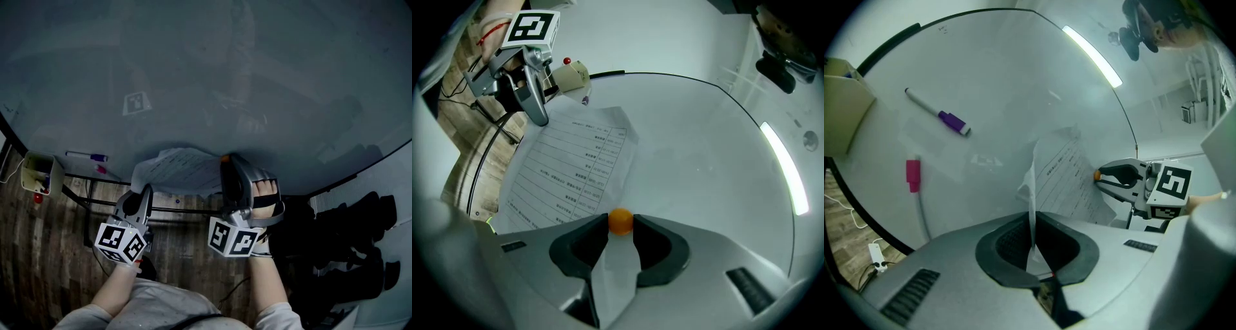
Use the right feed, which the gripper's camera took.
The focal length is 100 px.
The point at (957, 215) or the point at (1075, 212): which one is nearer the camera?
the point at (957, 215)
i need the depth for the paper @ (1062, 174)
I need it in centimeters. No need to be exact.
17 cm
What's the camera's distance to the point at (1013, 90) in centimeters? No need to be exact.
14 cm
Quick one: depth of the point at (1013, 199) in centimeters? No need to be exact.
14 cm
